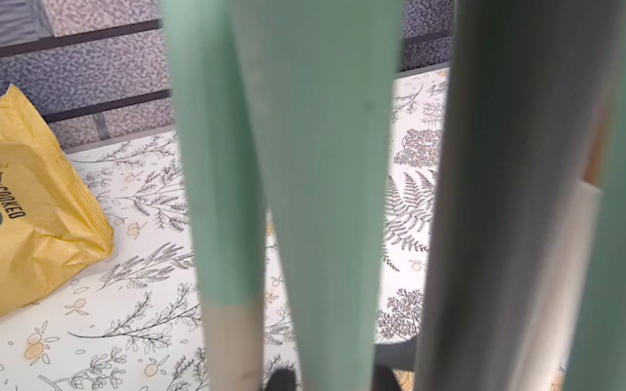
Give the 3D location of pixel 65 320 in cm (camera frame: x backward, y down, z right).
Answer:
(-42.3, 8.7, -19.3)

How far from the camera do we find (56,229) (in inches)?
16.89

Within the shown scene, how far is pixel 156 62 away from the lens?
561mm

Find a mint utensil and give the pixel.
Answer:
[320, 44]

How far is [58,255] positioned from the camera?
0.427 metres

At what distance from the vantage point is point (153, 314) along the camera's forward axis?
1.387 feet

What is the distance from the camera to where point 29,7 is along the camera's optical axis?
0.483 meters

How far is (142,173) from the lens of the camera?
0.531 m

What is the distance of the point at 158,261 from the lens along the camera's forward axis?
45.7 cm

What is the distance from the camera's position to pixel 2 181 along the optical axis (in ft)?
1.426
